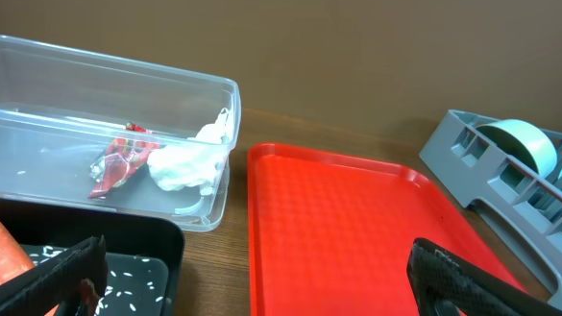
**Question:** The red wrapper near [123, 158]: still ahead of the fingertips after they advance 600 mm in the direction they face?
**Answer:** nope

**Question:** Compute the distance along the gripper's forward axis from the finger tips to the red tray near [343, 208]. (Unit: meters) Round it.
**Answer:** approximately 0.25 m

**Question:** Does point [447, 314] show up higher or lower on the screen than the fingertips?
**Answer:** lower

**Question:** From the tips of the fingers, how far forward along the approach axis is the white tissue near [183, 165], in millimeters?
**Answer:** approximately 226 mm

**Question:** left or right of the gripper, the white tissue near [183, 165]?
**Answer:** left

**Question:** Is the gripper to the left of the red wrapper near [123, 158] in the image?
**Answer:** nope

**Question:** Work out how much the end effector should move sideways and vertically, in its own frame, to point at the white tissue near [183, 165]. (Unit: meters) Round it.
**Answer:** left by 0.08 m, then down by 0.10 m

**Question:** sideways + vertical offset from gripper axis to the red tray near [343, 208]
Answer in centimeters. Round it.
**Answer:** right by 11 cm, then down by 18 cm

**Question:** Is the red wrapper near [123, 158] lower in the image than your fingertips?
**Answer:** nope

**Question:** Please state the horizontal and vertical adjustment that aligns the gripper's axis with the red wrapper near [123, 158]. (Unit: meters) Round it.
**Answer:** left by 0.16 m, then down by 0.10 m

